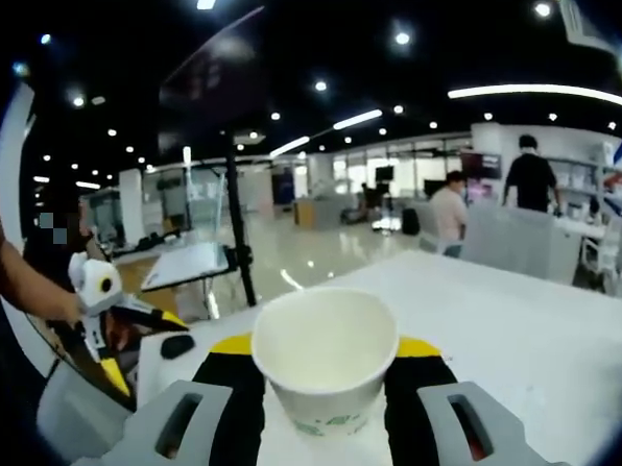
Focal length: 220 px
(1) Depth of the white paper cup seen at (325, 366) from the viewer?
(A) 0.06 m (B) 0.03 m (C) 0.12 m
Solution: (C)
(2) Tell me the distance from the camera to pixel (303, 393).
(A) 0.03 m (B) 0.14 m (C) 0.07 m
Solution: (C)
(3) Which of pixel (150, 176) and pixel (319, 421) is the camera farther from?
(A) pixel (150, 176) (B) pixel (319, 421)
Solution: (A)
(4) From this vantage point, how far off is pixel (287, 168)?
(A) 5.76 m (B) 11.15 m (C) 21.57 m (D) 41.74 m
Solution: (A)
(5) How much deeper does pixel (422, 171) sit in the image than pixel (506, 274)?
(A) 2.58 m (B) 1.48 m (C) 4.51 m
Solution: (C)
(6) What distance is pixel (163, 209) from the camera at?
(A) 10.92 m (B) 5.63 m
Solution: (B)
(7) How much distance lies between pixel (319, 421) and the white paper cup seen at (325, 366), point to point?
(A) 0.04 m (B) 0.03 m
Solution: (A)
(8) What's the length of the vector from pixel (303, 393) to pixel (150, 176)?
(A) 7.39 m (B) 3.93 m (C) 13.90 m
Solution: (A)
